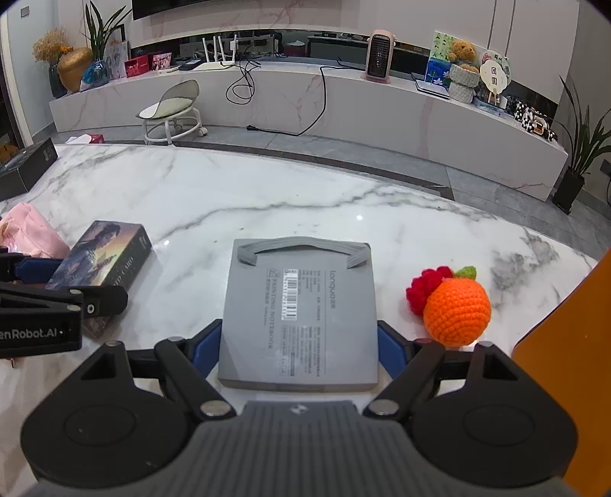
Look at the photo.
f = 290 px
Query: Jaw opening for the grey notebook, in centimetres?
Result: about 7.0 centimeters
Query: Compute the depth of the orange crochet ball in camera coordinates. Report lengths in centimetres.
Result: about 13.9 centimeters
